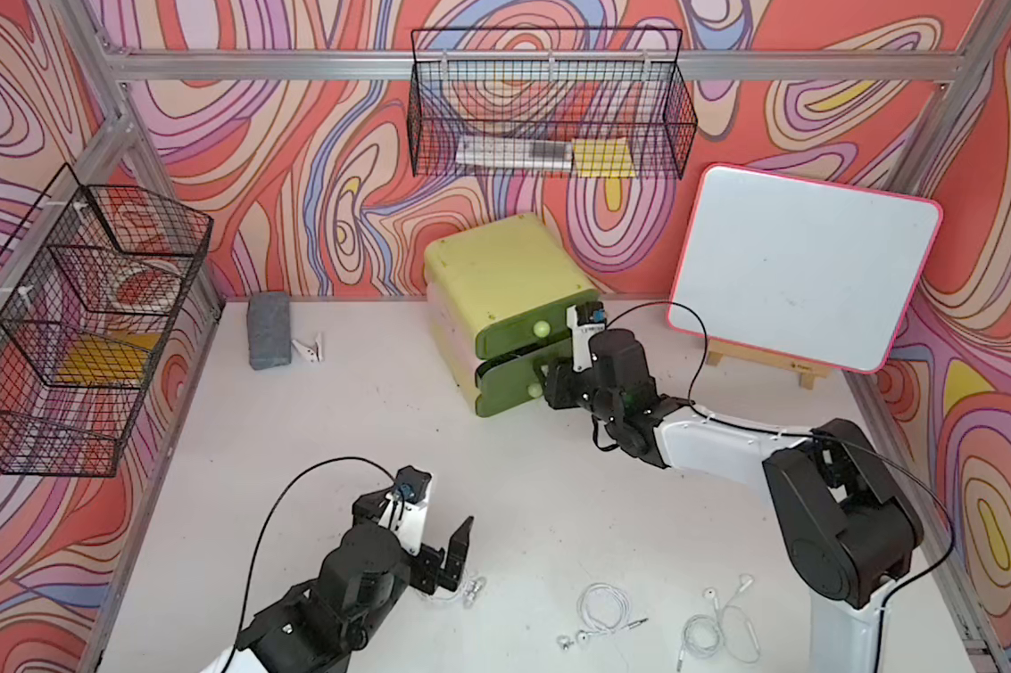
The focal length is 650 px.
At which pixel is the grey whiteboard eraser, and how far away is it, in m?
(269, 334), 1.137 m
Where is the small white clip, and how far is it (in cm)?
(314, 352), 111.6 cm
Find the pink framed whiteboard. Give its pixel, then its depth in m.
(822, 273), 1.073 m
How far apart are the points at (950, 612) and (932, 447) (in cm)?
25.2
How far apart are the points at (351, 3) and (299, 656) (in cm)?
79.4
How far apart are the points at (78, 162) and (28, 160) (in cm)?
8.6
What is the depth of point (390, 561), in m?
0.597
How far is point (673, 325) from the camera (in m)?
1.110
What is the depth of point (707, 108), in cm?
98.4
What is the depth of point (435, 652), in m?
0.847
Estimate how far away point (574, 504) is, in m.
0.955
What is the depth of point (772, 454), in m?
0.568
